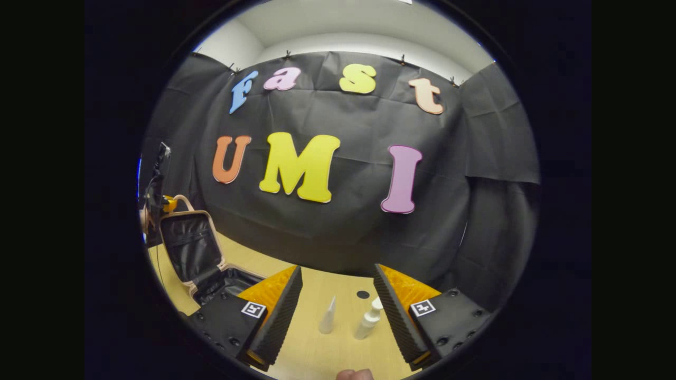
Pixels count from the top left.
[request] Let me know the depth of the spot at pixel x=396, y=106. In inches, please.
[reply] 27.2
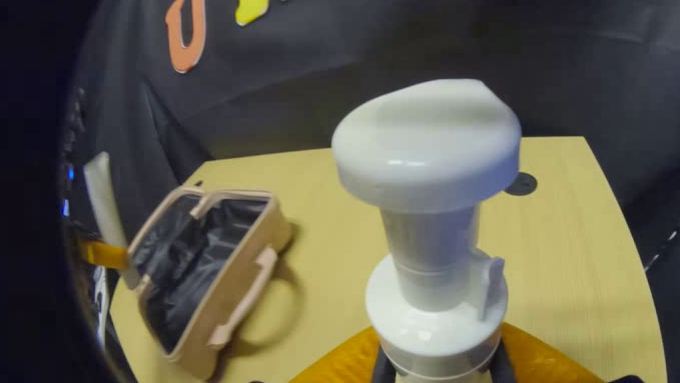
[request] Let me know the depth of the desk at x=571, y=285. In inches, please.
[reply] 11.2
